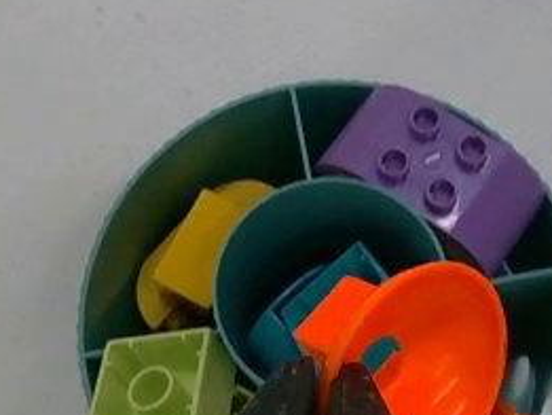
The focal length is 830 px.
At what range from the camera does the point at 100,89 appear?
1.245 ft

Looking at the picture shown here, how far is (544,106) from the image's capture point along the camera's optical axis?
35.5 cm

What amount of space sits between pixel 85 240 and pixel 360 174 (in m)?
0.159

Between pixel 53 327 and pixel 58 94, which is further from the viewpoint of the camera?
pixel 58 94

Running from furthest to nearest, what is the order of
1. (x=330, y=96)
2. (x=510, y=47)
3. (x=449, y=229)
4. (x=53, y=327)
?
1. (x=510, y=47)
2. (x=53, y=327)
3. (x=330, y=96)
4. (x=449, y=229)

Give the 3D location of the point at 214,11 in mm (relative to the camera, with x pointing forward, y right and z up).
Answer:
(388, -27, 88)

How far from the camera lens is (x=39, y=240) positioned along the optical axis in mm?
356

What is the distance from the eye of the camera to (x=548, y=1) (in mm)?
374

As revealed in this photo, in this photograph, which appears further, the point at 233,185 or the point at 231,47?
the point at 231,47

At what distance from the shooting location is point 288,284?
25.4 cm

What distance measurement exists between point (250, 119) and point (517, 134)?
137mm

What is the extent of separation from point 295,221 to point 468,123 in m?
0.062

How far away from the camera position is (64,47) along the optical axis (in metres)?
0.389

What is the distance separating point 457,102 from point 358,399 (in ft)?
0.858

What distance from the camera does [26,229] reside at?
0.359 metres

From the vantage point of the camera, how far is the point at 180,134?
0.859 feet

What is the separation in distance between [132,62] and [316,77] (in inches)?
3.25

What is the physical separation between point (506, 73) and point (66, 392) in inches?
9.02

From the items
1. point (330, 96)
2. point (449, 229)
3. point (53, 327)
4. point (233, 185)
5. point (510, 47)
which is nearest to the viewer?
point (449, 229)

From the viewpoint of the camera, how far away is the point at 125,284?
10.59 inches

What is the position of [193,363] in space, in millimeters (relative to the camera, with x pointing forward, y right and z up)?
(221, -22, -42)

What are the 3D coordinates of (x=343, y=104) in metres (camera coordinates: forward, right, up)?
(0.267, 0.022, 0.032)

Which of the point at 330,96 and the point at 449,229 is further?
the point at 330,96
